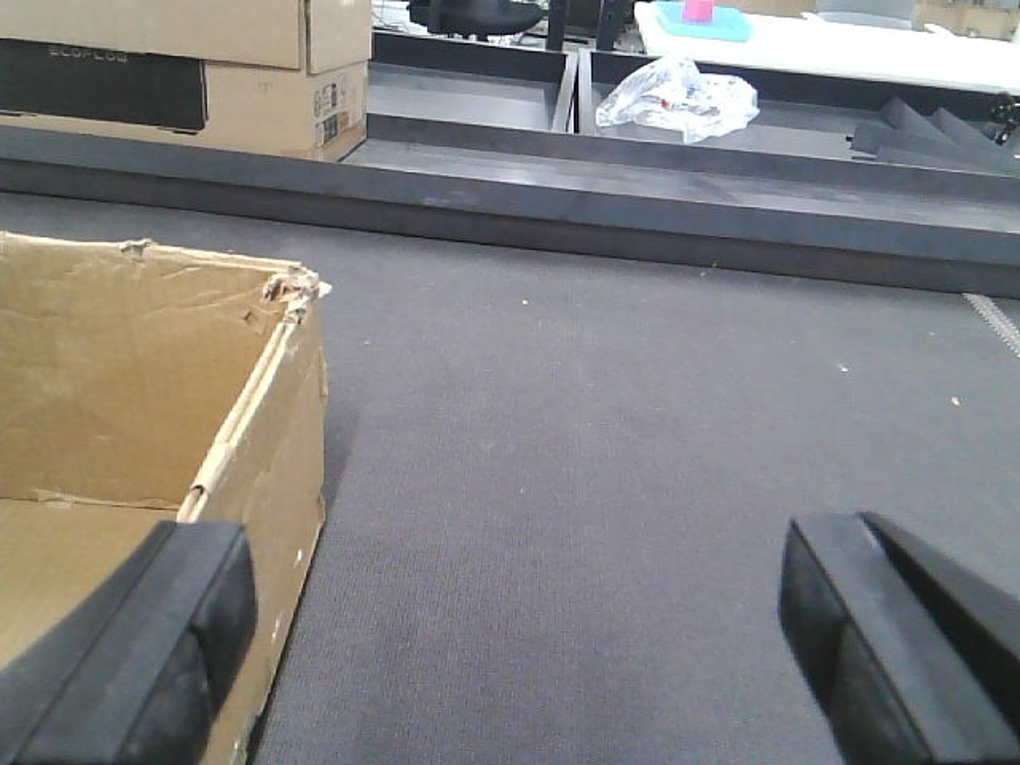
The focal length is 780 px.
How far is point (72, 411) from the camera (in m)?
0.47
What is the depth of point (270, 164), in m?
0.84
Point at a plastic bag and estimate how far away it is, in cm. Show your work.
Pixel: (666, 94)
Edge pixels: (617, 88), (758, 114)
Apparent size = sqrt((758 - 617)^2 + (114 - 88)^2) = 143 px
Real size: about 28.8 cm
Depth = focal length * real size / apparent size = 780 * 28.8 / 143 = 157.1 cm
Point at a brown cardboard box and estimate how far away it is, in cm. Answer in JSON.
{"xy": [164, 389], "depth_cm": 46.2}
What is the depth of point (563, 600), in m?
0.49
